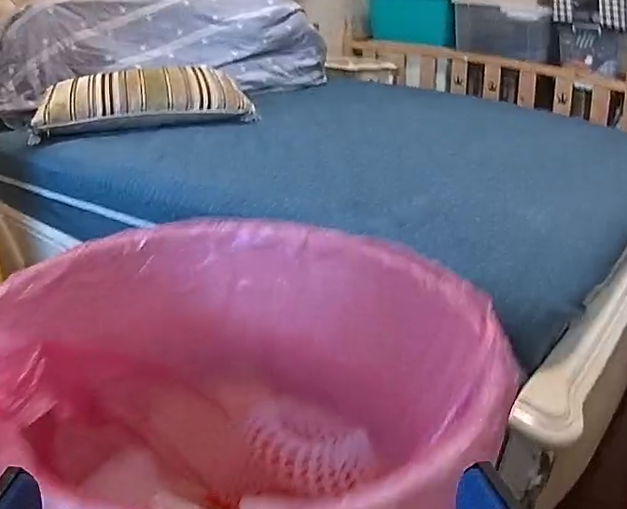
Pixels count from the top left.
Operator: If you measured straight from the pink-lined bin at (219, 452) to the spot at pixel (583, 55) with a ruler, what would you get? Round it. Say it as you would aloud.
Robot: Two hundred ninety-nine centimetres
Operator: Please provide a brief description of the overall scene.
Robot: The photograph shows an indoor space with a large, blue-covered mattress, on which a striped cushion rests near a bundle wrapped in translucent plastic. In the foreground is an open container with a pink plastic liner and some discarded material inside. Storage containers are visible in the background behind a wooden railing.
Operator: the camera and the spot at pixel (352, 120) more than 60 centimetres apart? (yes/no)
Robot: Yes
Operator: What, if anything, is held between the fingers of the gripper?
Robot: Nothing appears to be held.
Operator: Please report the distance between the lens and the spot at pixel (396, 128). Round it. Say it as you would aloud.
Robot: One hundred thirty-nine centimetres
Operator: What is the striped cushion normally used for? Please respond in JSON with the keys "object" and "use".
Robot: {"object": "striped cushion", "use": "supporting the body or head and decorating a bed or seat"}
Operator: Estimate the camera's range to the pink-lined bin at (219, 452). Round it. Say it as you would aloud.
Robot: Thirty-two centimetres
